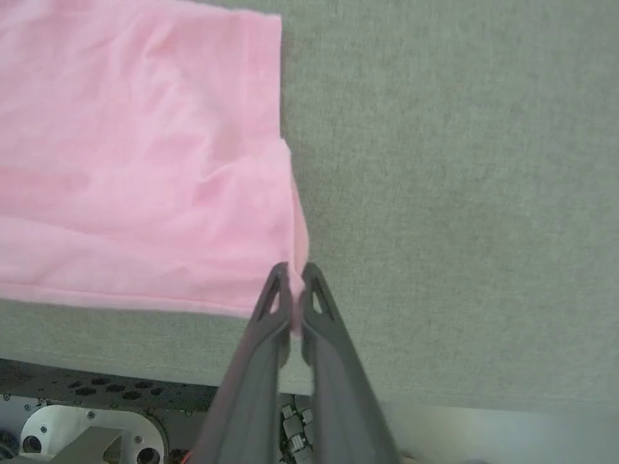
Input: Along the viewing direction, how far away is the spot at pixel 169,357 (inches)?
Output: 6.7 inches
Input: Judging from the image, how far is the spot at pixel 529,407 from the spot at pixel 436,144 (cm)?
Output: 16.1 centimetres
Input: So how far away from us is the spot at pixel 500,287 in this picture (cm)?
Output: 17.7 centimetres
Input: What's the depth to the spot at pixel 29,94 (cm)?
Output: 13.8 centimetres
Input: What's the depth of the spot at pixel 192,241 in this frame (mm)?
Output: 138 millimetres
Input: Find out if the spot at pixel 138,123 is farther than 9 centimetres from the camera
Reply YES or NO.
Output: YES
